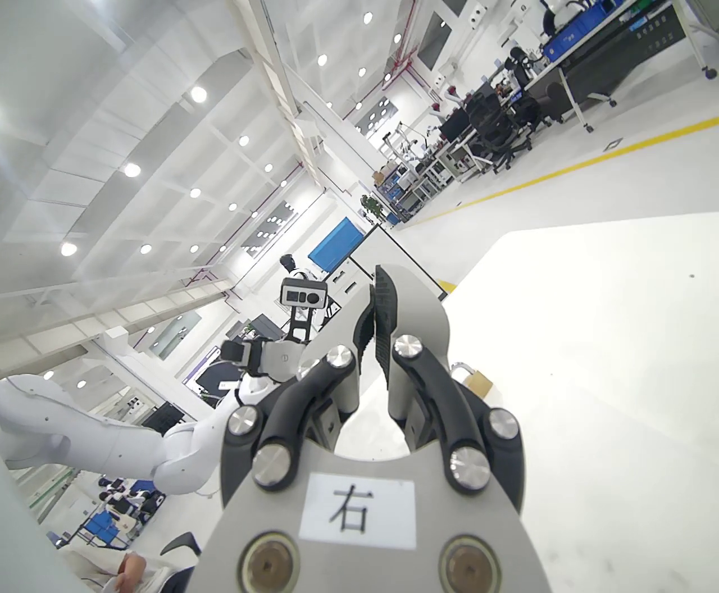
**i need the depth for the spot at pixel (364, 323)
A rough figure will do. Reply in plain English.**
About 0.1 m from the camera.

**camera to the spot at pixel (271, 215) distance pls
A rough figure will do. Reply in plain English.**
Roughly 6.2 m.

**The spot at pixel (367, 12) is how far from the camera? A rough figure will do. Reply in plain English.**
Approximately 3.9 m.

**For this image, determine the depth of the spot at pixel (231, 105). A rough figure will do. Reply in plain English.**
Somewhere near 3.6 m.

